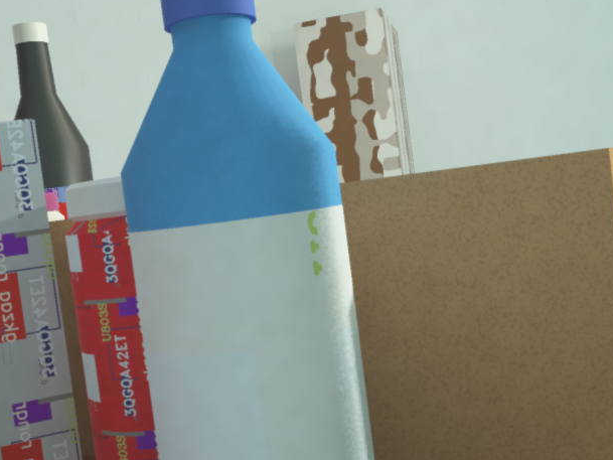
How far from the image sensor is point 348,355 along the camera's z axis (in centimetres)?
24.3

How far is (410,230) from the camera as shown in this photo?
1.027 ft

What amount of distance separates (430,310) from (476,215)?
42mm

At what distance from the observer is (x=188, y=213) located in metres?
0.225

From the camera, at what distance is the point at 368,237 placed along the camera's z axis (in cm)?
32.1

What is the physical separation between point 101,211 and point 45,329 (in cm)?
7.3

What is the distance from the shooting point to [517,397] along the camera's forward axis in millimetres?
301

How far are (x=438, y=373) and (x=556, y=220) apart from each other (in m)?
0.076

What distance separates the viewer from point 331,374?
0.236 m

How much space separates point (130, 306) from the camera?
0.298 meters

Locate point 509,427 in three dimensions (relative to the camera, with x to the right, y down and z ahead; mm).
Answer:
(78, 75, 303)

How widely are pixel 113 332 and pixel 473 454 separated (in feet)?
0.485

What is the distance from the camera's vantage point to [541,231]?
0.291 m

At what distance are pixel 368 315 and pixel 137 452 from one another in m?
0.106

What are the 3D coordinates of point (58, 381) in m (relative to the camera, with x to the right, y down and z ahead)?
(-0.108, 0.066, 0.343)

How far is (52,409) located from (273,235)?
0.172 metres

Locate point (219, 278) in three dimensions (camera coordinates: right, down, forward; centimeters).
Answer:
(-2.5, 1.4, 22.4)

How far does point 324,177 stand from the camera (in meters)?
0.240
